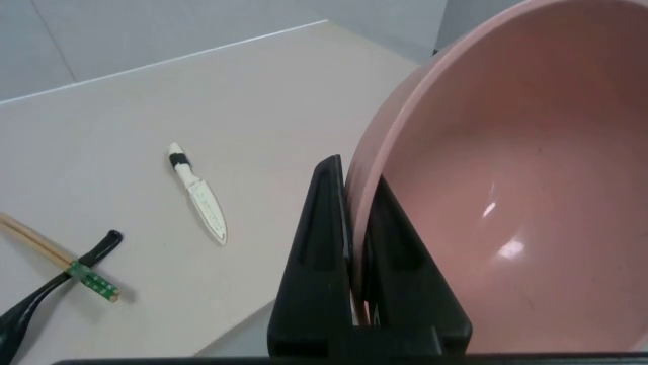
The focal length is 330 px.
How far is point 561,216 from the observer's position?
0.512 feet

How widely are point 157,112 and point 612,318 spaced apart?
2.089 feet

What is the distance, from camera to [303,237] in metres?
0.09

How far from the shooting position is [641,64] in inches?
4.41

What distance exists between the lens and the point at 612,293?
142 mm

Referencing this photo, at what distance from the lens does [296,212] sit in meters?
0.44

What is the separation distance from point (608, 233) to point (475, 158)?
66mm

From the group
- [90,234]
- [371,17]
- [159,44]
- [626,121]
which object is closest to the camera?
[626,121]

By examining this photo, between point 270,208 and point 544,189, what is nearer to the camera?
point 544,189

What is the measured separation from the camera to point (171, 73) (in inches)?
27.25

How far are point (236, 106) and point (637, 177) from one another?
0.58 meters

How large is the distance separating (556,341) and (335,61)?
0.77 metres

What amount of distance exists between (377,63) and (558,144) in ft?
2.36

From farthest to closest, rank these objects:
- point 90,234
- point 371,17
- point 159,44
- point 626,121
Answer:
point 371,17 → point 159,44 → point 90,234 → point 626,121

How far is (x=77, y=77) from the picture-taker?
0.63 metres

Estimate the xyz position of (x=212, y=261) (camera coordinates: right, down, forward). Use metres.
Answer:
(-0.124, 0.082, 0.376)

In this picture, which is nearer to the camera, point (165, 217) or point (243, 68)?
point (165, 217)

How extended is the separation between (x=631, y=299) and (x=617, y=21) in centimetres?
11.0

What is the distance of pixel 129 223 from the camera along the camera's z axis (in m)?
0.41

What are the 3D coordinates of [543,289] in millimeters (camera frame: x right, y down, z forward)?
(104, 47, 154)

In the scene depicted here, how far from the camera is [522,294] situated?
156 mm

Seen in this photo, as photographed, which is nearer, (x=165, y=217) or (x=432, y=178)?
(x=432, y=178)

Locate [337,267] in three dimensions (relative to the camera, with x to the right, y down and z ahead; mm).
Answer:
(4, 18, 77)
